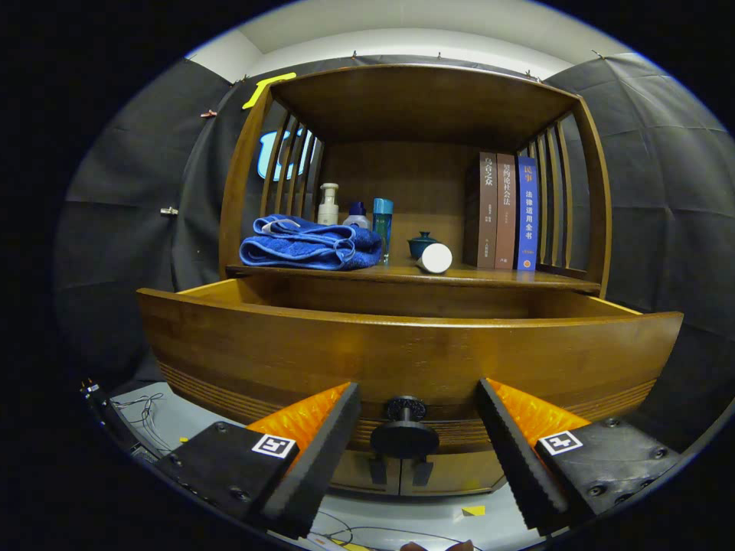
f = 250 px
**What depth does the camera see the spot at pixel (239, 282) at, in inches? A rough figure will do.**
Somewhere near 12 in.

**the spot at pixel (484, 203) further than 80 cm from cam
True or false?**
false

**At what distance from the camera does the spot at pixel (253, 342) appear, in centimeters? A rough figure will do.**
It's 15 cm away.

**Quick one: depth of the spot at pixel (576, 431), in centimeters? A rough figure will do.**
5 cm or so.

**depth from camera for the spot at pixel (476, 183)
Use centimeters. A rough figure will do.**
Close to 44 cm.

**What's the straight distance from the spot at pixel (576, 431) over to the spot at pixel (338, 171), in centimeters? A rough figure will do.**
roughly 70 cm

